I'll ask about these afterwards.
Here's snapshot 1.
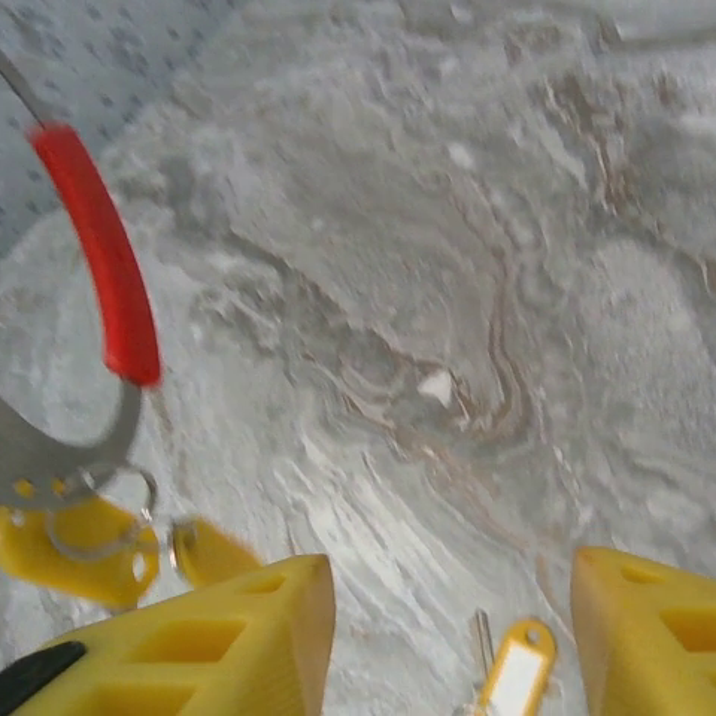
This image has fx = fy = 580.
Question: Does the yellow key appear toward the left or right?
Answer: Left

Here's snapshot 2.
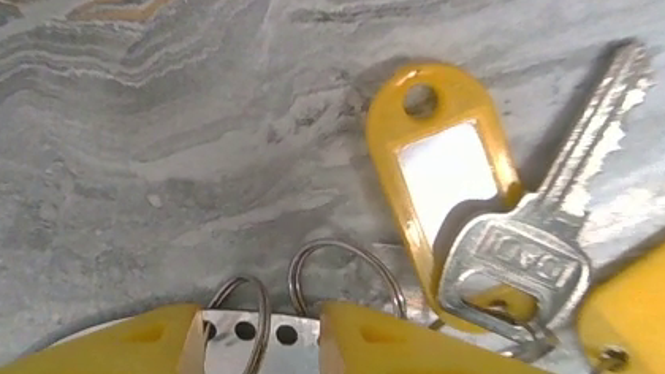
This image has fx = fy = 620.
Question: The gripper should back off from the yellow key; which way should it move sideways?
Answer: Left

